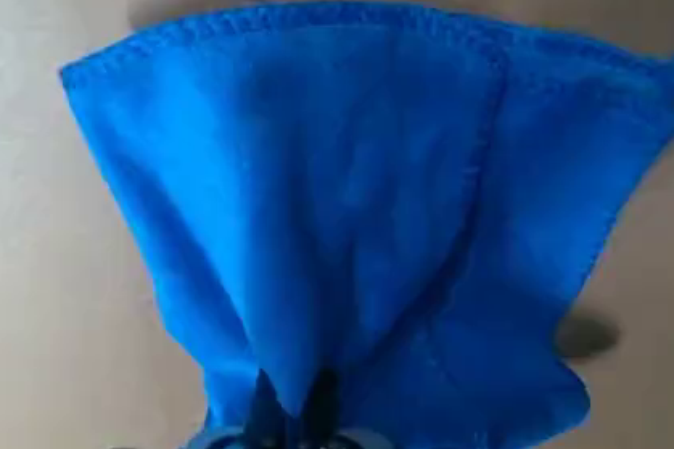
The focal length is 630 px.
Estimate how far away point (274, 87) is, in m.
0.139
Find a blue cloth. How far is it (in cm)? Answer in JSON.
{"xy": [373, 192], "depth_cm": 14.7}
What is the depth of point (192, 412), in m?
0.246
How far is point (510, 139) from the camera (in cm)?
15.6
